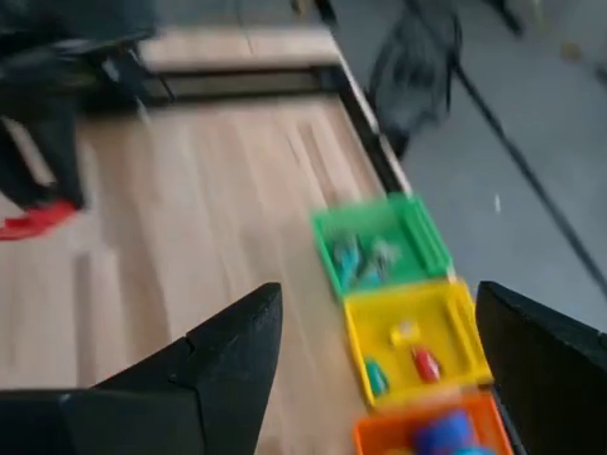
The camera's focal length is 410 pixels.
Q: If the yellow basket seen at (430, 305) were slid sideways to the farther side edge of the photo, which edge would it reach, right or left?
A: left
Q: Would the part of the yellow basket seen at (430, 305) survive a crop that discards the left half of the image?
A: yes
